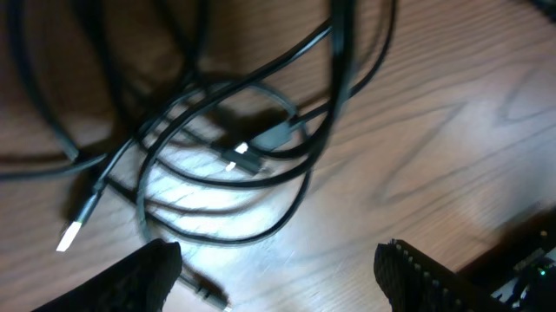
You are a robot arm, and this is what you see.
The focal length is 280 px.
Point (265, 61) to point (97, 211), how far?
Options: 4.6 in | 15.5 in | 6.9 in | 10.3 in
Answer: 4.6 in
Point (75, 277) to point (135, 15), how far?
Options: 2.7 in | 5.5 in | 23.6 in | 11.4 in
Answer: 5.5 in
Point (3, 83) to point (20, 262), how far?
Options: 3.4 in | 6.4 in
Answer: 3.4 in
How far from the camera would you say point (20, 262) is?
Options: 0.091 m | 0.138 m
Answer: 0.138 m
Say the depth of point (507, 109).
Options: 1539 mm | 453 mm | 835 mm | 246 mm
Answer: 246 mm
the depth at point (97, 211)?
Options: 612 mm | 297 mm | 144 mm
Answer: 144 mm
